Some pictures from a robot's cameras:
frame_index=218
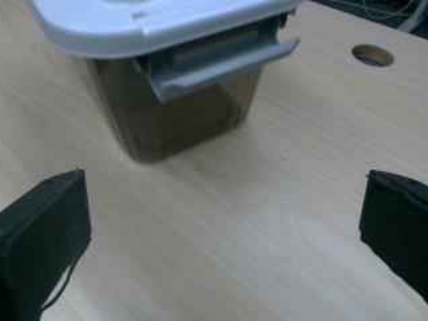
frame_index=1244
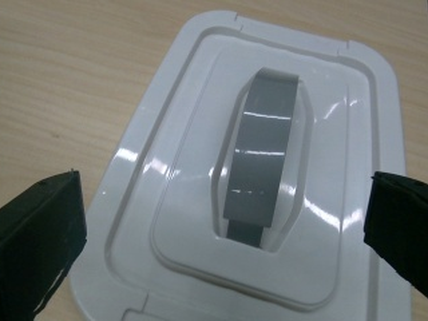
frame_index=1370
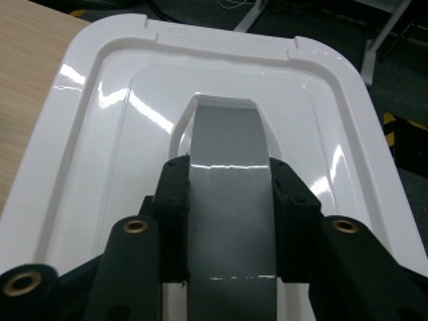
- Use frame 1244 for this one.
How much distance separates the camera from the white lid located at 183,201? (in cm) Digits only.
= 15.7
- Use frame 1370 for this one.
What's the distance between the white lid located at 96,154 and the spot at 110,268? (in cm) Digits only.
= 6.6
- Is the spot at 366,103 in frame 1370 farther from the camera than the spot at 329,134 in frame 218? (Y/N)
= N
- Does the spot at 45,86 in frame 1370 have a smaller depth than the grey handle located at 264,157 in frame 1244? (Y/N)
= N
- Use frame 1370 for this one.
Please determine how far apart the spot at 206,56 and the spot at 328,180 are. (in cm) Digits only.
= 9.4
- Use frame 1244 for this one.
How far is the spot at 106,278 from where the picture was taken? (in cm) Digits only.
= 13.4
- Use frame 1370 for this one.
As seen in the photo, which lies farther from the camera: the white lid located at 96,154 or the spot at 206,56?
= spot at 206,56
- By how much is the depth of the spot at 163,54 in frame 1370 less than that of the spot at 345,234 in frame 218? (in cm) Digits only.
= 5.6
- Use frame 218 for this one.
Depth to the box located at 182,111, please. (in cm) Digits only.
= 21.6
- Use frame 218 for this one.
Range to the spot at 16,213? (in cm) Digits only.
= 5.9
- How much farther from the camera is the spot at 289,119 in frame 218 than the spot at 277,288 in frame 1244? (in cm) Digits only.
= 14.9
